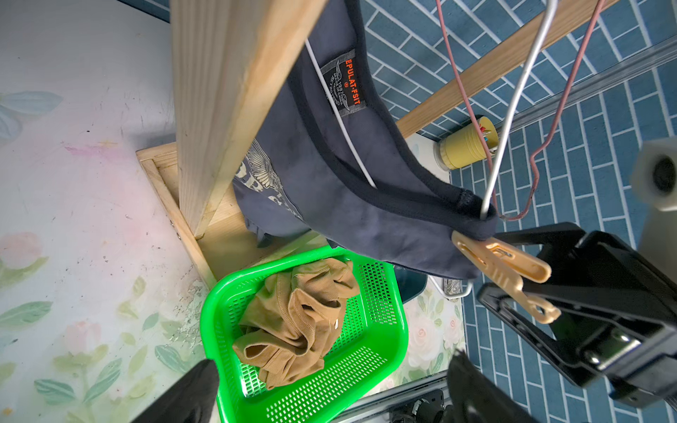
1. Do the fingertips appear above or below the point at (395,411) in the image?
Above
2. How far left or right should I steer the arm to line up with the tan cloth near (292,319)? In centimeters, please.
6.1 left
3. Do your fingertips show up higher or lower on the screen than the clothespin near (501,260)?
Lower
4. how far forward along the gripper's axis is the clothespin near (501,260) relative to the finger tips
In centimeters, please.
7.7
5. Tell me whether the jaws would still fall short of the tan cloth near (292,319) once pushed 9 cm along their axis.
Yes
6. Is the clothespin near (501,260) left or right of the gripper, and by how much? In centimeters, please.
12.1 right
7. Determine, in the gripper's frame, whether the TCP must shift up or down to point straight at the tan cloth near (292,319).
down
